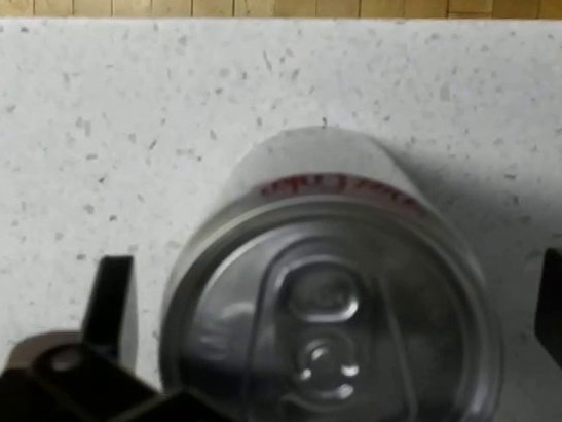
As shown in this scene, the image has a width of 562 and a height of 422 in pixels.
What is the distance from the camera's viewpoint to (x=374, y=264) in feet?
0.394

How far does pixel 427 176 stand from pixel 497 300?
43 mm

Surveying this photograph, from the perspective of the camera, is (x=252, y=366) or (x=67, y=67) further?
(x=67, y=67)

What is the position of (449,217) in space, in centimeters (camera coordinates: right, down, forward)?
(4.9, 0.2, 22.8)

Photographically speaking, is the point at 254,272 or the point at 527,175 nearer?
the point at 254,272

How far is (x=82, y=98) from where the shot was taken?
0.721 ft

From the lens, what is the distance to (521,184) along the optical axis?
22.6 centimetres

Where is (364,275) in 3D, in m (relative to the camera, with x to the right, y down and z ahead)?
(0.013, 0.010, 0.120)

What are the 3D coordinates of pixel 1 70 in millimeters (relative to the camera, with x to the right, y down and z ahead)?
(-84, -42, 218)

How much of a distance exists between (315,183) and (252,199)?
1.1 centimetres

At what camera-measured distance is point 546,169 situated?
226 mm

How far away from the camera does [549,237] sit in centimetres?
22.9

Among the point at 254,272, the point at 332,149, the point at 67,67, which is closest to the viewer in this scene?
the point at 254,272

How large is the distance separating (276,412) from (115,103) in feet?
0.422

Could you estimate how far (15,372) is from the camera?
11.6 centimetres

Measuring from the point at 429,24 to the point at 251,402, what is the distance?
137 mm

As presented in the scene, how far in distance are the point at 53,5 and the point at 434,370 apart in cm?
108.7

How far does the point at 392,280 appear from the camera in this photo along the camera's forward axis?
0.394ft

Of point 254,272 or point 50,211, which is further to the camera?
point 50,211

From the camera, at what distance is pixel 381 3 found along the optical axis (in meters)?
1.078

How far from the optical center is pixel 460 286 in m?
0.122

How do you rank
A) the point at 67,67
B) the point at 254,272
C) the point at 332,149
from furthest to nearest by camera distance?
the point at 67,67 > the point at 332,149 > the point at 254,272
